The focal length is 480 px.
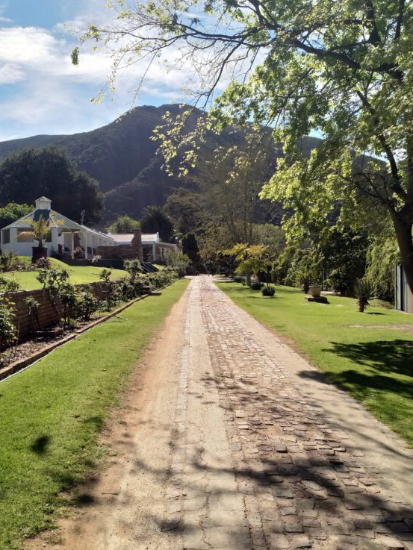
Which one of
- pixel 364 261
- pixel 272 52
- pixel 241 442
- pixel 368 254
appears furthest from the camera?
pixel 364 261

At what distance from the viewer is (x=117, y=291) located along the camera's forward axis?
895 inches

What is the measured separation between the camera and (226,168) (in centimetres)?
4132

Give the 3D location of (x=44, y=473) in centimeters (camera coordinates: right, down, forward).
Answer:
(-142, 174, 414)

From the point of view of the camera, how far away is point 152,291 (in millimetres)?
30773

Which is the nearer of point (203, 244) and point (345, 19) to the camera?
point (345, 19)

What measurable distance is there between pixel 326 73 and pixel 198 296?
65.7 ft

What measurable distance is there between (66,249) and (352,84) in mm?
41778

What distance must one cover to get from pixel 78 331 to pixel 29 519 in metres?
9.28

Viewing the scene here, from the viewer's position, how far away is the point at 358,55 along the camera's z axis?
920cm

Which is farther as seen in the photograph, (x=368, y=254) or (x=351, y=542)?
(x=368, y=254)

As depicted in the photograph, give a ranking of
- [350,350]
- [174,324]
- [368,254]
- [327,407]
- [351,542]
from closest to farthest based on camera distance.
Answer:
[351,542]
[327,407]
[350,350]
[174,324]
[368,254]

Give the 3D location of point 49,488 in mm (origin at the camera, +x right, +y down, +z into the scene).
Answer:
(-1288, 1753, 3886)

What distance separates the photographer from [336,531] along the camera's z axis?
3465mm

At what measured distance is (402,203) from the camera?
1196 cm

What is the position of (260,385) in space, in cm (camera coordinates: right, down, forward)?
(87, 180, 788)

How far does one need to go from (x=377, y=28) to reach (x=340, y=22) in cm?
70

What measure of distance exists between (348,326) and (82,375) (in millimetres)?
11099

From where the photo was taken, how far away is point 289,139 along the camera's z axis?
10.8 meters

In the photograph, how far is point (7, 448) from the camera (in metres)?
4.55

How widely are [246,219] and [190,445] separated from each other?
41.2m

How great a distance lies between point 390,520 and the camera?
11.9 feet

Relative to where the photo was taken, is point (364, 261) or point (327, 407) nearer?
point (327, 407)
